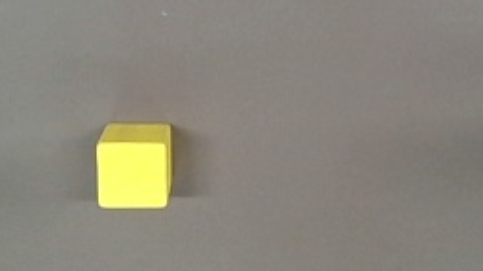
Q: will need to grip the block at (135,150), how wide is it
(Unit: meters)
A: 0.053 meters wide.
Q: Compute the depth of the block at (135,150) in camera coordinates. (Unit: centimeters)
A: I'd estimate 52.5 centimeters.
